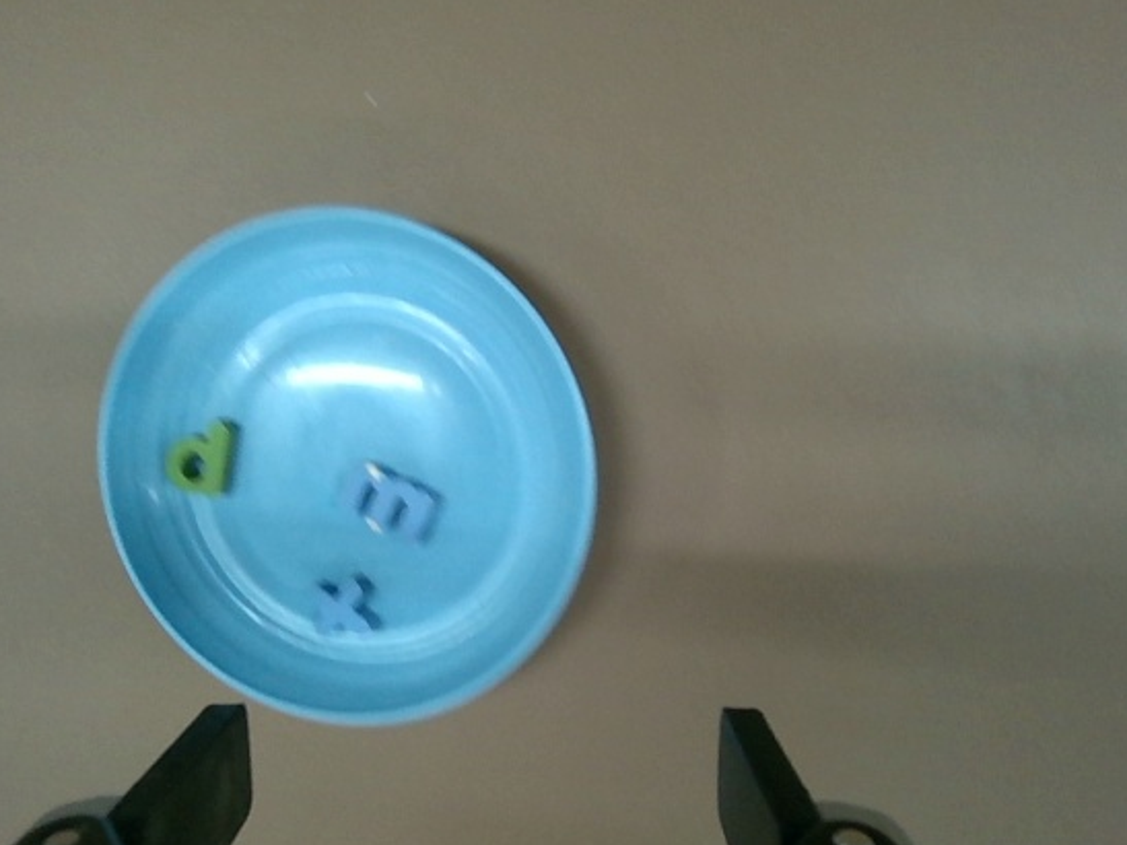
<question>With the gripper opened to 420 millimeters, will the blue plate at column 349, row 464 fit between the fingers?
[A] No [B] Yes</question>
<answer>B</answer>
<question>How far off is the blue plate at column 349, row 464 from whoever took this picture?
[A] 327 millimeters [B] 520 millimeters [C] 827 millimeters</question>
<answer>A</answer>
